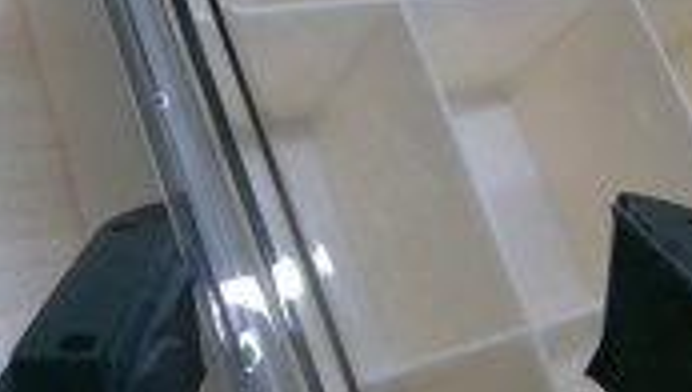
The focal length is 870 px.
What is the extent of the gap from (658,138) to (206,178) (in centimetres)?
12.4

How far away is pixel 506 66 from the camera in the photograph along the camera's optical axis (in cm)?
21.2

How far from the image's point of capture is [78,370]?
2.67 inches

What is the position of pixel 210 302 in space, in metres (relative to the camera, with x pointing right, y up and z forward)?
(-0.012, -0.010, 0.078)

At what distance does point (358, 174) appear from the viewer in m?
0.181

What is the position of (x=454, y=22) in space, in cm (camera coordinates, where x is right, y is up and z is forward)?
(2.2, 3.5, 17.6)

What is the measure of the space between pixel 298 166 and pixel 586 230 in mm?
72

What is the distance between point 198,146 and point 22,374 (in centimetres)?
3.4

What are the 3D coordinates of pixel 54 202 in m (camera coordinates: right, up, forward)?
(-0.058, -0.001, 0.170)

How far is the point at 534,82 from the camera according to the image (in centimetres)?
21.5

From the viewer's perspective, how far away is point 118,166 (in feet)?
0.434

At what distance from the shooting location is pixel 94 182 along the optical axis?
156 millimetres

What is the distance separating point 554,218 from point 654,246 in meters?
0.129

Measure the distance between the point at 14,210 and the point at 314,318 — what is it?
9.7 centimetres

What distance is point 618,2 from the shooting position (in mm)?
188

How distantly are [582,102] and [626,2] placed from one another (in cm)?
2.6

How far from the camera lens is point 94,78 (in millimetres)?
139

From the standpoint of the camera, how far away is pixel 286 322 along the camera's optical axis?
3.53 inches
